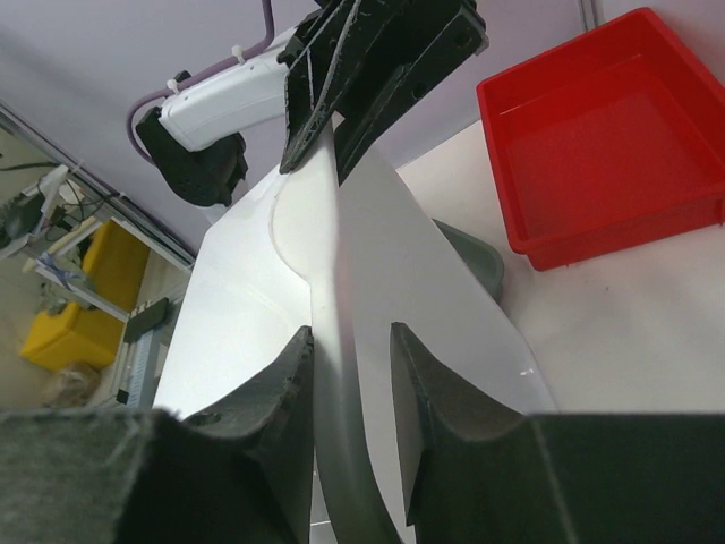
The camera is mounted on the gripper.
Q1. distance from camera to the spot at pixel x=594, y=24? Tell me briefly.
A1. I'd estimate 86.6 cm.

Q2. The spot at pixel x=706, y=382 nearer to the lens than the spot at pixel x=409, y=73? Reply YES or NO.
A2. NO

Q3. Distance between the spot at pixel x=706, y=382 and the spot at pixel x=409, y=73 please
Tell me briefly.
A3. Straight line: 43.7 cm.

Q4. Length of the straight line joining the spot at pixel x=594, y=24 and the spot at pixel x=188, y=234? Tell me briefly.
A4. Roughly 94.9 cm.

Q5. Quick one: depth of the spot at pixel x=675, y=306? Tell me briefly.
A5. 49.3 cm from the camera.

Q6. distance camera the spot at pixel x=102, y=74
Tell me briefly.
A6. 74.8 cm or so.

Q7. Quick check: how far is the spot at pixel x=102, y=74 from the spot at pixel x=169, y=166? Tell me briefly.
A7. 40.4 cm

